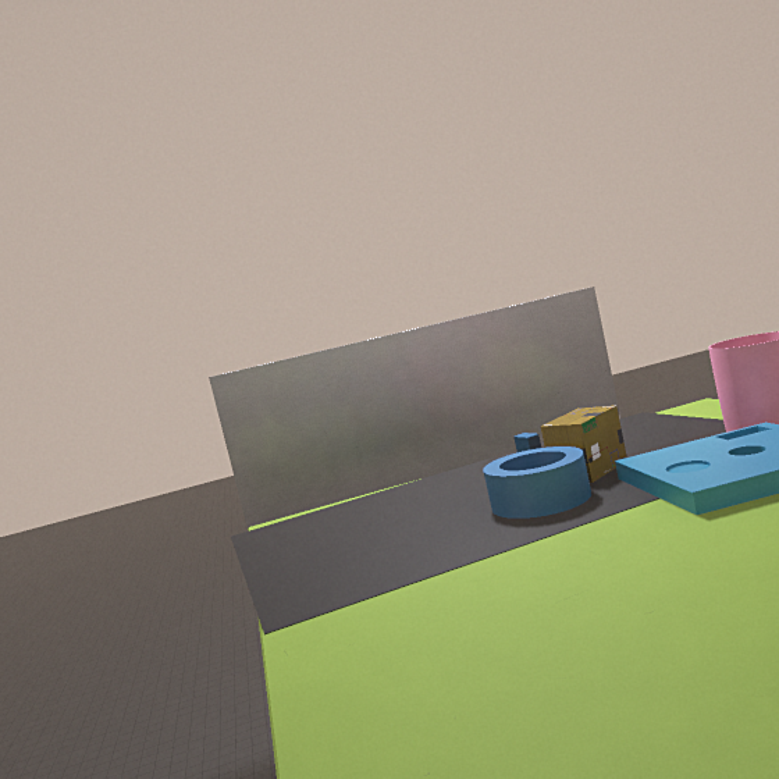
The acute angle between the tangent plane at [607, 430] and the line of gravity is 0°.
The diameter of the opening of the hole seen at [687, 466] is 0.04 m.
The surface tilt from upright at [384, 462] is 0°.
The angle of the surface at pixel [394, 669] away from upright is 90°.
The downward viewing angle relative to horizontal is 5°.
